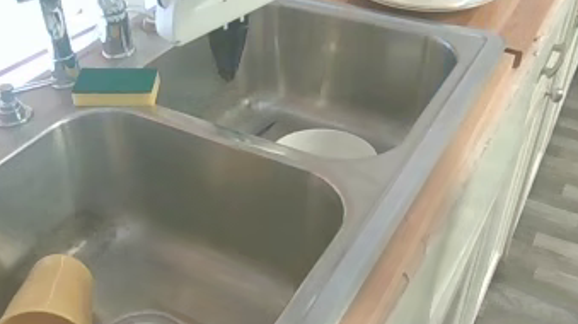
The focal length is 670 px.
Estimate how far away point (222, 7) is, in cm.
79.8
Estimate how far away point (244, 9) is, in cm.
82.7
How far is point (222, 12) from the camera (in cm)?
80.3
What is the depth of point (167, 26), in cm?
76.2
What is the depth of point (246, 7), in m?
0.827
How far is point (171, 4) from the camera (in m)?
0.745
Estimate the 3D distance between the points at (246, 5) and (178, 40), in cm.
10.5
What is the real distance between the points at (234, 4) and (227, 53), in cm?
7.5
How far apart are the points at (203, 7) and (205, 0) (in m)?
0.008
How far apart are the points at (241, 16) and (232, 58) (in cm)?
6.2
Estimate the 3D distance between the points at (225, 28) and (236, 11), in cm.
2.7
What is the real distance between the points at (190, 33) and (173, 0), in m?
0.053
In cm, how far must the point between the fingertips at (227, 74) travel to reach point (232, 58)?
3.1
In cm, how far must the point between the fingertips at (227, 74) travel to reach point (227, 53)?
4.5
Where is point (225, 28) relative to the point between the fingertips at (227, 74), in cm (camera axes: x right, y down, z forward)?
-0.1, -5.3, -6.6
